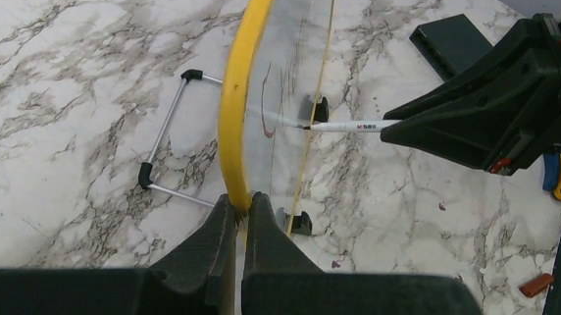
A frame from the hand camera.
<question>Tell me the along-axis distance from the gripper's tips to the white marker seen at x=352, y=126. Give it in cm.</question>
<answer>Approx. 14.1 cm.</answer>
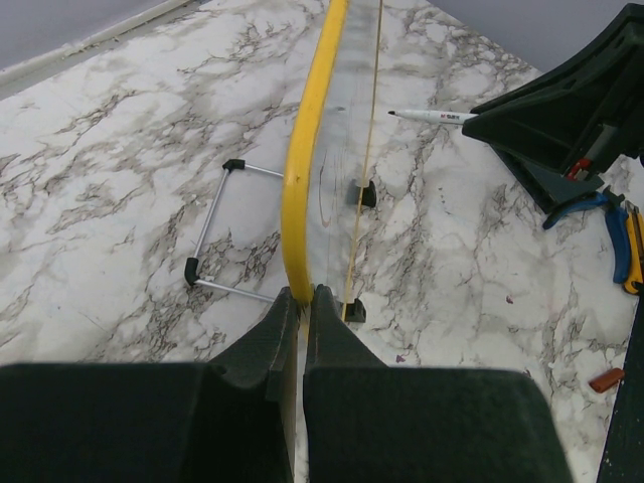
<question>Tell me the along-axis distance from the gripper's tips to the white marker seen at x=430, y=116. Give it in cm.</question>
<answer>Approx. 21.1 cm.</answer>
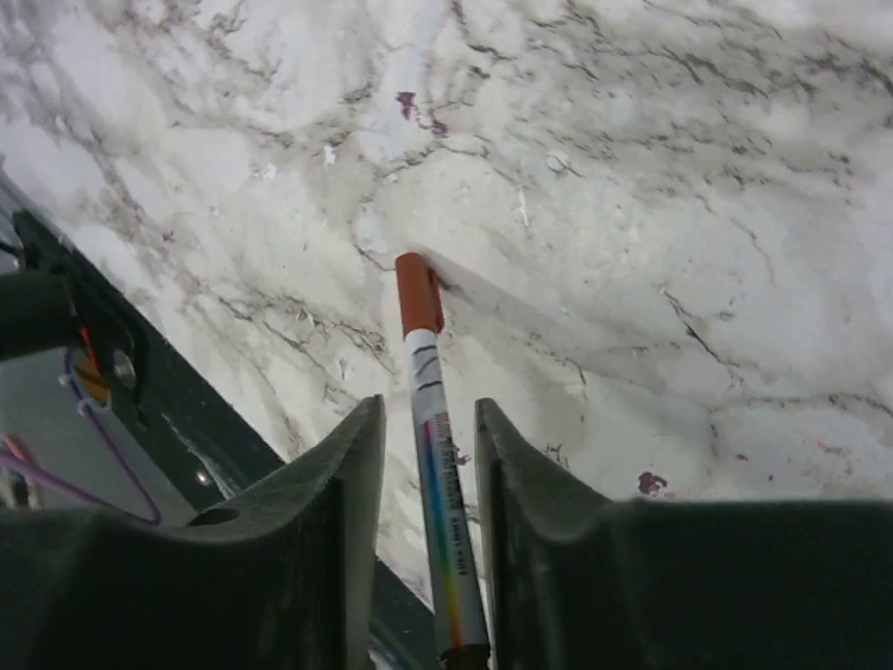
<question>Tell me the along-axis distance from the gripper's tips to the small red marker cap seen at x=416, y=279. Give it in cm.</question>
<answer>Approx. 5.6 cm.</answer>
